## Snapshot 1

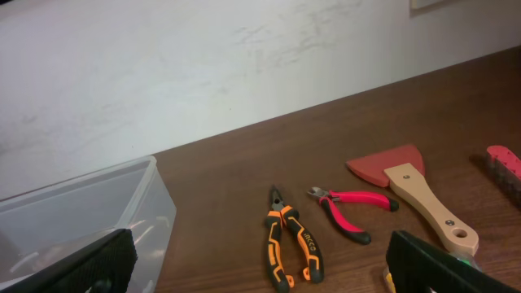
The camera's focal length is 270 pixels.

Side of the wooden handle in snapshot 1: right.
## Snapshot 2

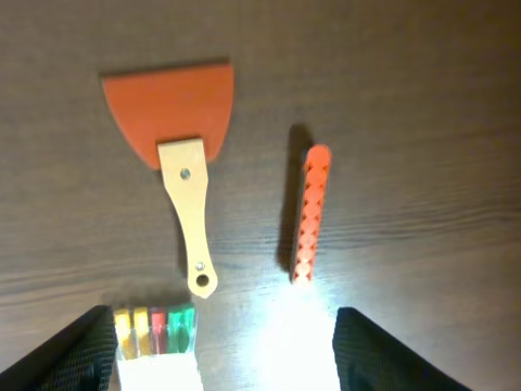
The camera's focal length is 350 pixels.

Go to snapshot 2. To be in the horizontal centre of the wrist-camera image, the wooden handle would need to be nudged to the right.
